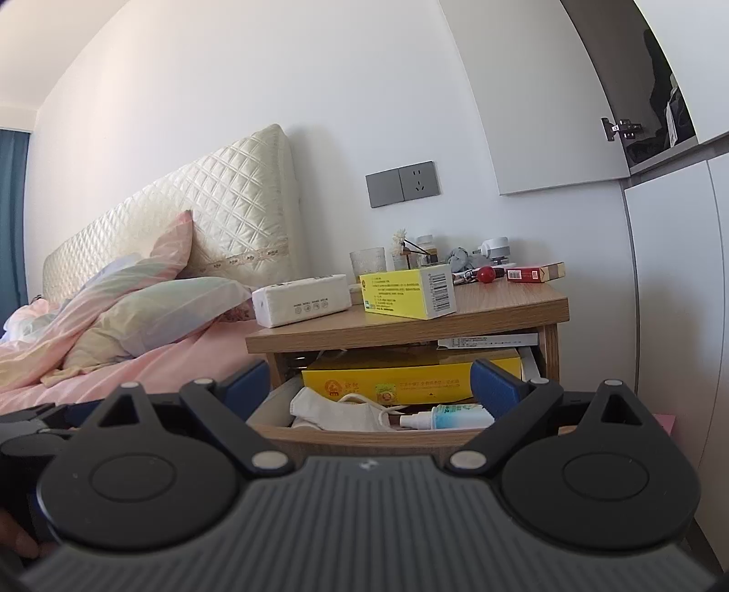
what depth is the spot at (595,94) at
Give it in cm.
roughly 59.8 centimeters
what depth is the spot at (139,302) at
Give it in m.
roughly 0.487 meters
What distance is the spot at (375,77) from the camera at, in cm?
roughly 78.6 centimeters
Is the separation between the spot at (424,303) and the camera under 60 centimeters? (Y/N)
Y
